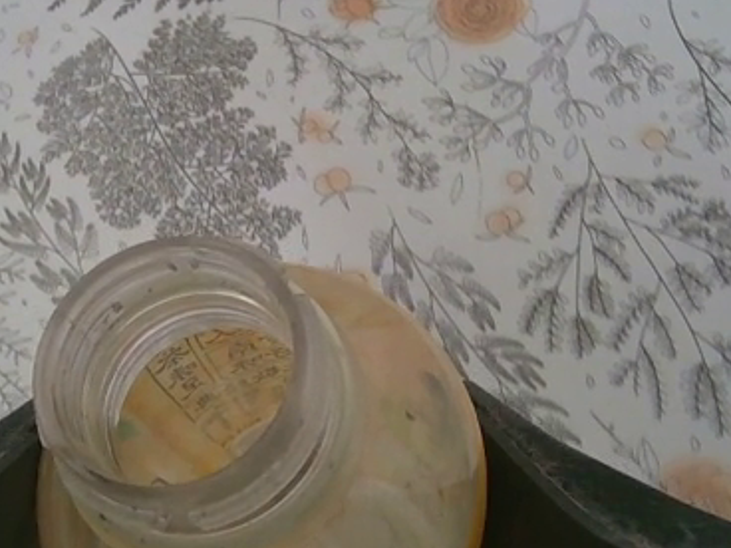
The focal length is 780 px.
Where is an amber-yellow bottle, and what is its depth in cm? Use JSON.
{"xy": [263, 475], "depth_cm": 9.2}
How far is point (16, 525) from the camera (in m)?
0.099
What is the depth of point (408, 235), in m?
0.305
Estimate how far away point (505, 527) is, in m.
0.108
